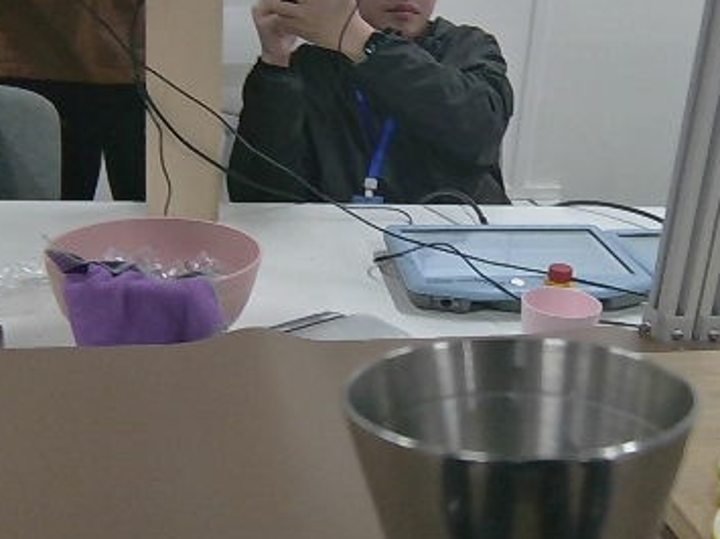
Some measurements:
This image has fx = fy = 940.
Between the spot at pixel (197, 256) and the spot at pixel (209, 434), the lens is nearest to the spot at pixel (209, 434).
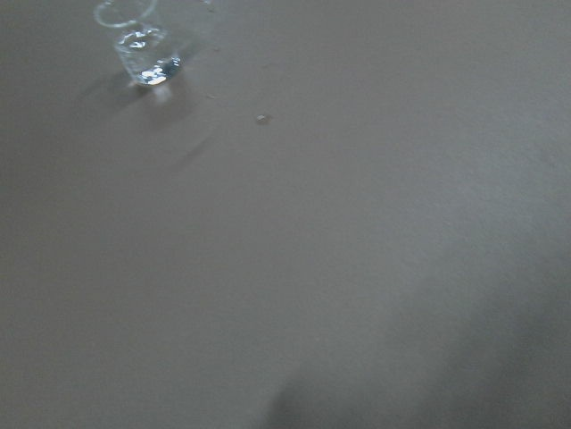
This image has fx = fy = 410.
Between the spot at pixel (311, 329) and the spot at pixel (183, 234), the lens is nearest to the spot at pixel (311, 329).
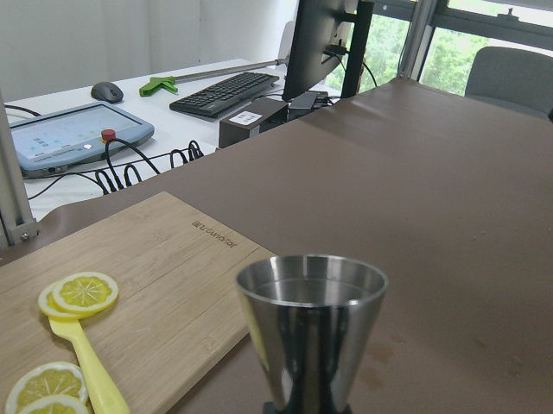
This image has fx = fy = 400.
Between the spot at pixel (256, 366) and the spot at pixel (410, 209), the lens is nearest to the spot at pixel (256, 366).
